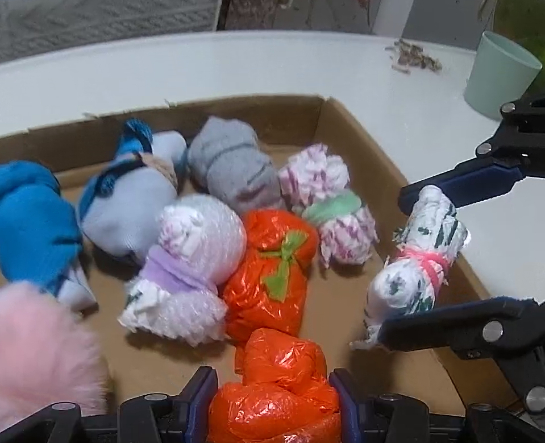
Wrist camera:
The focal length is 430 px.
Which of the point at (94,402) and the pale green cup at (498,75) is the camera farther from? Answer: pale green cup at (498,75)
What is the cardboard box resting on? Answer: The cardboard box is resting on a white surface.
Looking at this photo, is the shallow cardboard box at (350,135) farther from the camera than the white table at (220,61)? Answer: no
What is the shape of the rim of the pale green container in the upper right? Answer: The rim of the pale green container is round.
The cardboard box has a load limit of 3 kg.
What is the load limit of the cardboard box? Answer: The load limit of the cardboard box is 3 kg.
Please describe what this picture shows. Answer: A black gripper holds a small tied fabric bundle over a cardboard box containing several other colourful bundles and a fluffy pink object, on a white surface.
